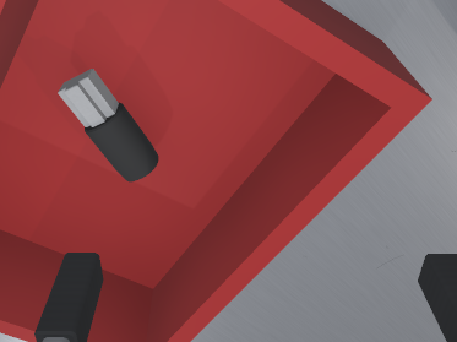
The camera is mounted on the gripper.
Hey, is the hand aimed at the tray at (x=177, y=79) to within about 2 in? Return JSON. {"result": true}
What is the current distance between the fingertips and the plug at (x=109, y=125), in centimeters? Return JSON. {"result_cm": 6.5}
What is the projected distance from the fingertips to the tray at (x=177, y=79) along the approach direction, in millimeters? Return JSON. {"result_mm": 59}
